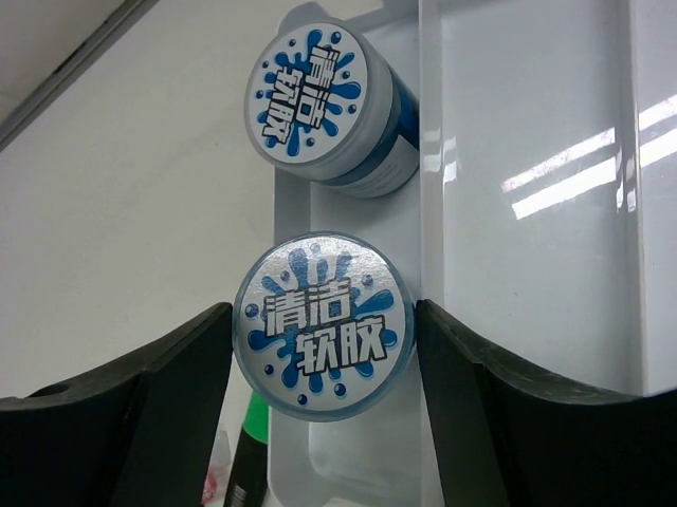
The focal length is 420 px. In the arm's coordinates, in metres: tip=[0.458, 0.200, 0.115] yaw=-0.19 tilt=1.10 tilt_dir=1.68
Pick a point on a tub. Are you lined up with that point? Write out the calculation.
Tub: at (323, 326)
Going straight down, the gripper lands at: (325, 310)
Error right in the image ≈ 0.008 m
Error up in the image ≈ -0.006 m
Image right, in the arm's axes = (cos(yaw), sin(yaw)) = (cos(-0.19), sin(-0.19)) = (0.982, -0.189)
Image up, in the arm's axes = (-sin(yaw), cos(yaw)) = (0.189, 0.982)
Move = error right × image right + error up × image up = 0.008 × (0.982, -0.189) + (-0.006) × (0.189, 0.982) = (0.007, -0.007) m
Target = tip + move = (0.458, 0.200) + (0.007, -0.007) = (0.465, 0.193) m
Distance to move = √(0.007² + (-0.007)²) = 0.010 m
Lined up (within 0.02 m)? 0.010 < 0.02, so yes
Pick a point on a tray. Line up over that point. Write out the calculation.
Tray: at (529, 211)
Going straight down, the gripper lands at: (325, 310)
Error right in the image ≈ 0.061 m
Error up in the image ≈ 0.045 m
Image right, in the arm's axes = (cos(yaw), sin(yaw)) = (cos(-0.19), sin(-0.19)) = (0.982, -0.189)
Image up, in the arm's axes = (-sin(yaw), cos(yaw)) = (0.189, 0.982)
Move = error right × image right + error up × image up = 0.061 × (0.982, -0.189) + 0.045 × (0.189, 0.982) = (0.068, 0.033) m
Target = tip + move = (0.458, 0.200) + (0.068, 0.033) = (0.526, 0.233) m
Distance to move = √(0.068² + 0.033²) = 0.076 m
Lined up to begin with (within 0.02 m)? 0.076 ≥ 0.02, so no
